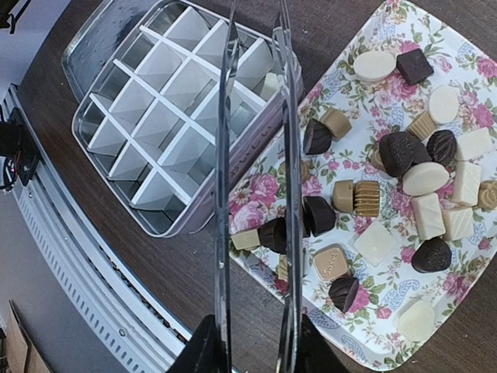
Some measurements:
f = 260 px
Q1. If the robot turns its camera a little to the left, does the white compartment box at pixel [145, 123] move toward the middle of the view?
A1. Yes.

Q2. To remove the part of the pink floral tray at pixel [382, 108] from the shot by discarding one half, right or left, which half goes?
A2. Right.

